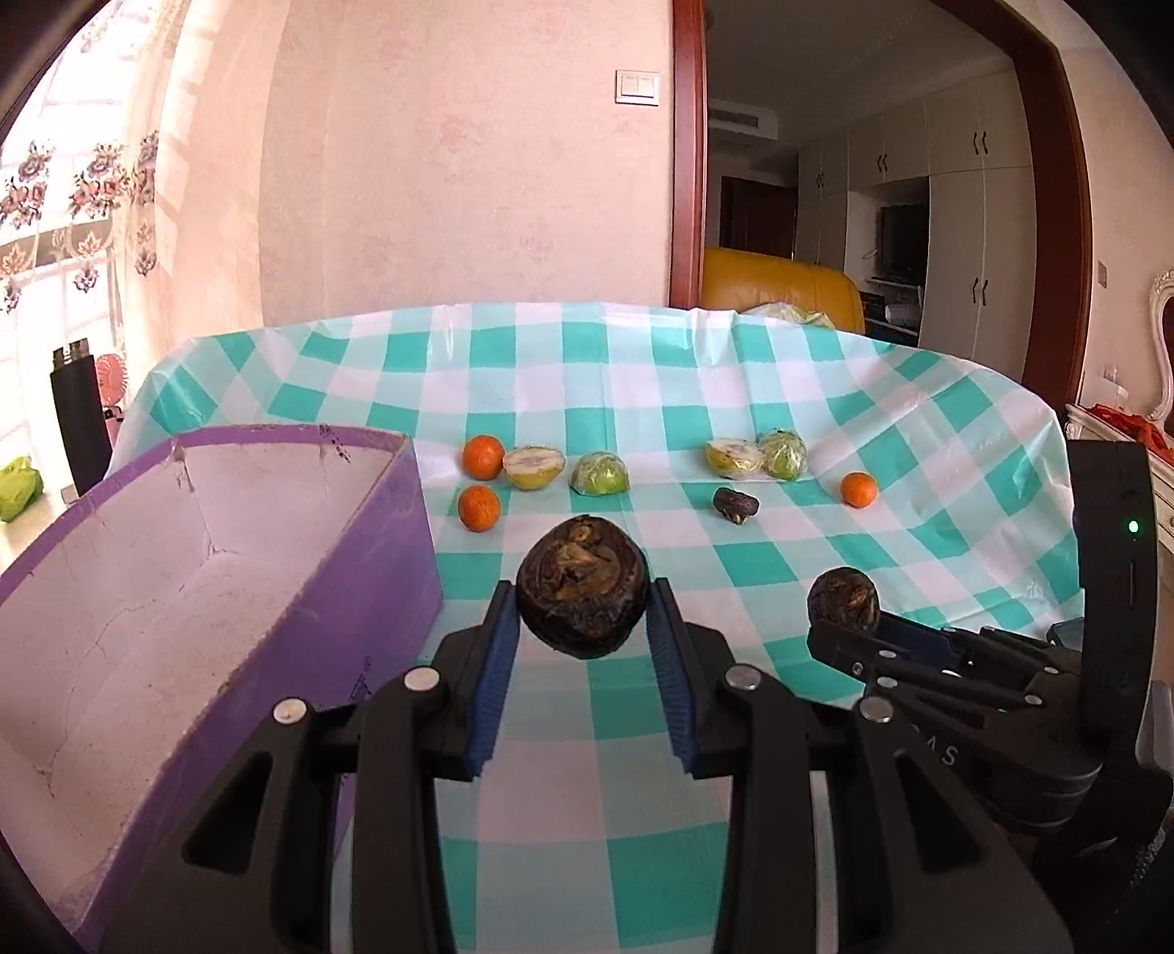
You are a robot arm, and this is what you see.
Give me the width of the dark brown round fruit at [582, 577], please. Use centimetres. 3.4
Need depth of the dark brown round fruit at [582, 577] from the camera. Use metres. 0.113
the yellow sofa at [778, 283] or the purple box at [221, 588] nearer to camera purple box
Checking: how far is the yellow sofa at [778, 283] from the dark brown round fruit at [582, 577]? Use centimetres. 160.9
